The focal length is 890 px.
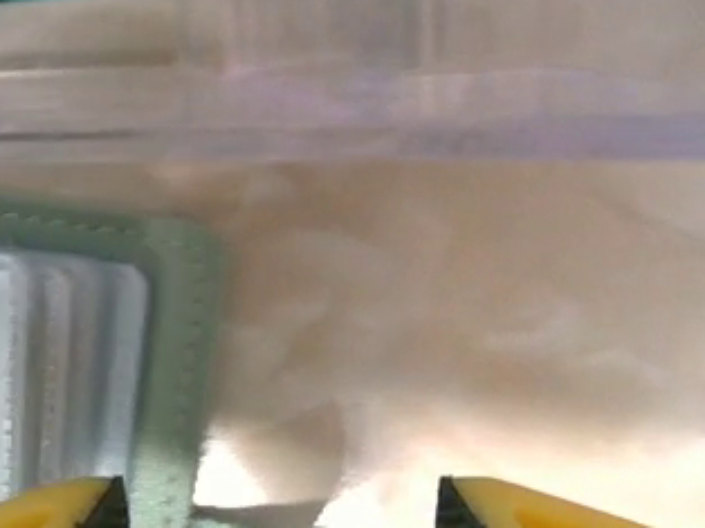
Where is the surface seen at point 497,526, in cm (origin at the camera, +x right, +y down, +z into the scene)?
(1.2, 2.3, 8.0)

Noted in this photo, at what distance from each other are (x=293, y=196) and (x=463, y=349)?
0.03m

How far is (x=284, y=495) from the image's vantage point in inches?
4.84

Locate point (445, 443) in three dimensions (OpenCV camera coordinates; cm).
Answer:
(1.2, 2.4, 12.2)

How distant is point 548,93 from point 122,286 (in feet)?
0.19

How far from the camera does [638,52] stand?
4.30 inches

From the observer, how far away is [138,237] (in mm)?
112

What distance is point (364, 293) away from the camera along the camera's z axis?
0.379ft

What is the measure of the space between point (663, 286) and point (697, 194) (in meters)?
0.01

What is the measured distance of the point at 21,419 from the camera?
0.12 meters

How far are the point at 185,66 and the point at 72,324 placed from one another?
37mm

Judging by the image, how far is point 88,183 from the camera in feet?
0.36

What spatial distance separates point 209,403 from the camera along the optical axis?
11.9cm

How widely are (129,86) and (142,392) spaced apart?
0.133 feet

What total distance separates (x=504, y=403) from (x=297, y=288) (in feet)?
0.10

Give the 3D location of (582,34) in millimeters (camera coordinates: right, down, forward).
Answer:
(28, -28, 108)

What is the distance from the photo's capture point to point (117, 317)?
0.375 ft

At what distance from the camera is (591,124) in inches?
4.39
